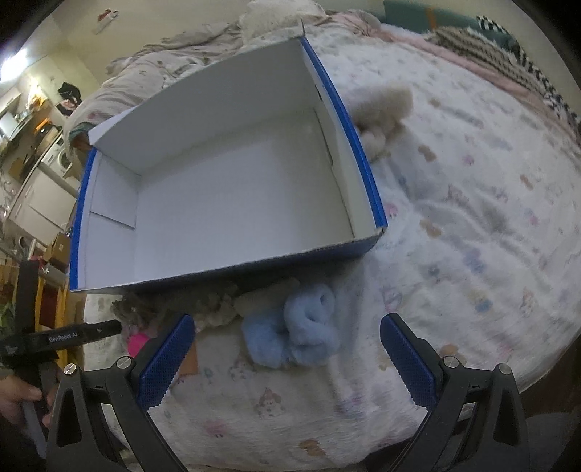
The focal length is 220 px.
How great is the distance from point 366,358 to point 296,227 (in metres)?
0.154

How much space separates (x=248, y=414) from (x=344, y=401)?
0.094 m

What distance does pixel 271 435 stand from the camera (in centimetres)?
16.3

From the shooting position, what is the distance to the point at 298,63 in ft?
0.632

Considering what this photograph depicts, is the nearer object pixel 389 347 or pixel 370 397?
pixel 389 347

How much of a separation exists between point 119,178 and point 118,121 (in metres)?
0.108

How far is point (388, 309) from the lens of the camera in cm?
18.8

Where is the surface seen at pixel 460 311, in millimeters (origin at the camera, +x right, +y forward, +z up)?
(168, 165, -58)

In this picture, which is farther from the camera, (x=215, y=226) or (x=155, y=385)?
(x=215, y=226)

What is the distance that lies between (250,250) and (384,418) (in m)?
0.227

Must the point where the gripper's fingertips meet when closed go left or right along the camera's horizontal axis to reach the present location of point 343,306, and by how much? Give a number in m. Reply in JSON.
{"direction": "right", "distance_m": 0.051}

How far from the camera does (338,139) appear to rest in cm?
17.9

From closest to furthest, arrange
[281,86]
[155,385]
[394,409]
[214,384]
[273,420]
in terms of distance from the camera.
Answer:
[155,385] → [394,409] → [273,420] → [214,384] → [281,86]

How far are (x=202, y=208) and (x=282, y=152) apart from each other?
0.421 ft

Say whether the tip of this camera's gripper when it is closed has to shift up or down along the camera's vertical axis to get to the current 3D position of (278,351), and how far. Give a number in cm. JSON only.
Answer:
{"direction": "down", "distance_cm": 4.6}

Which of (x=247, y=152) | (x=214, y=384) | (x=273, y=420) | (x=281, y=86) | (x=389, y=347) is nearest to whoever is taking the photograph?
(x=389, y=347)

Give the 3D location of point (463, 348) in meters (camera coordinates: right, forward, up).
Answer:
(0.167, 0.150, -0.092)

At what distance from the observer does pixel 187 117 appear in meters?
0.245

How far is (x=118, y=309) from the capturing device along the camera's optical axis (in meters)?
0.234

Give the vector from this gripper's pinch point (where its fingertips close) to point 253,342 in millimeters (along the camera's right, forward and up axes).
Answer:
(-31, 47, -41)

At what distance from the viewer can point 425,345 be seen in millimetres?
73

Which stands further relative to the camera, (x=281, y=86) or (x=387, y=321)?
(x=281, y=86)

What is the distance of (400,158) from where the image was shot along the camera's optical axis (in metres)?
0.252

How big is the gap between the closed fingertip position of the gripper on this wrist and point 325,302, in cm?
4.5

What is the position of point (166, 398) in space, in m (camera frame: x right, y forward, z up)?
(-0.147, 0.196, -0.177)

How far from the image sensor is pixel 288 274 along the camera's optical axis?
0.753 ft

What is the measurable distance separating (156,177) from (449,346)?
466 millimetres
